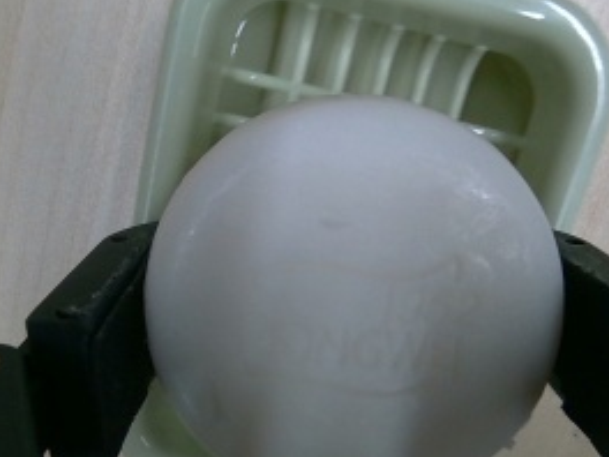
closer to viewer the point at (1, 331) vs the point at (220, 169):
The point at (220, 169)
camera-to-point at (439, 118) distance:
75 millimeters
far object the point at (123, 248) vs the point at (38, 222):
The point at (38, 222)
